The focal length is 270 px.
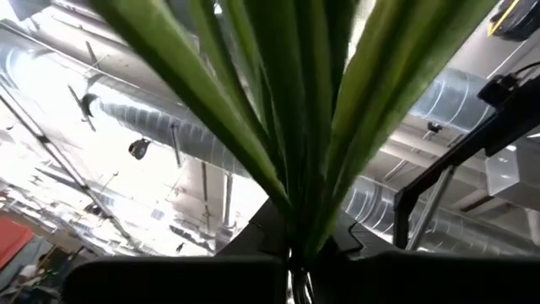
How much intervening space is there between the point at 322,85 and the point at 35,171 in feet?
21.171

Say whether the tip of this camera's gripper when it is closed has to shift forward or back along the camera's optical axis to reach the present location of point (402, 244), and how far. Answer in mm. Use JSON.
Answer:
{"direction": "forward", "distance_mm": 642}

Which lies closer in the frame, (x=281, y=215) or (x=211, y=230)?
(x=281, y=215)

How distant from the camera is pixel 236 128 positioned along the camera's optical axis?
6.6 centimetres

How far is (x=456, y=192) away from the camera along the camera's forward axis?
240.0 cm

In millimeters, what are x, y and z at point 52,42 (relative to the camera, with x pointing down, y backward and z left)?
(-1211, -2932, 2378)

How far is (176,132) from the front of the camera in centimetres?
260.3

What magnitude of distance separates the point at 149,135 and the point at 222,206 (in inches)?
82.24

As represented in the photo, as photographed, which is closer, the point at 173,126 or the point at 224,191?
the point at 173,126

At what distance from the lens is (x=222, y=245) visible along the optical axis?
5001mm

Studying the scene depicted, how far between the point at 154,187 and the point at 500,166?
180.53 inches

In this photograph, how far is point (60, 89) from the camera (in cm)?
274.6

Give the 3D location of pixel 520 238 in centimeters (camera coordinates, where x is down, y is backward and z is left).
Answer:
(75.4, -241.8, -222.3)

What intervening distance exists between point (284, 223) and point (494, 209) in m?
3.032

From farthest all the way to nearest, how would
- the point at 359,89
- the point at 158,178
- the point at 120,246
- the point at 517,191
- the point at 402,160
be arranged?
the point at 120,246 > the point at 158,178 > the point at 402,160 > the point at 517,191 > the point at 359,89

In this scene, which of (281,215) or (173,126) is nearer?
(281,215)

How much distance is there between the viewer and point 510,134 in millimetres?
536

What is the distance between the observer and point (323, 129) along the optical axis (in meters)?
0.071

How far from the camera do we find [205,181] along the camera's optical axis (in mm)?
4066

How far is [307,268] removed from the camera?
0.079 meters

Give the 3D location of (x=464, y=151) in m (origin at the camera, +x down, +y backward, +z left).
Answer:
(-0.006, -0.620, -0.442)

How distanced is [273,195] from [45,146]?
3.963 metres

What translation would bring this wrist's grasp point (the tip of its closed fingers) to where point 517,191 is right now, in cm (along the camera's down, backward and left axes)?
(18.1, -135.1, -132.0)

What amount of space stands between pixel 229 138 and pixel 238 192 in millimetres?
3525

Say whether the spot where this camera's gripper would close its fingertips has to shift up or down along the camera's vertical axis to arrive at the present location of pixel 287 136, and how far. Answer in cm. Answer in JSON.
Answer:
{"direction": "up", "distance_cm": 2.4}

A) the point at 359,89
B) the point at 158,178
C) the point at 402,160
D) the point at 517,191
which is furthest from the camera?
the point at 158,178

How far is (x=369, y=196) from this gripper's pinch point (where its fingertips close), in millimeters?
2536
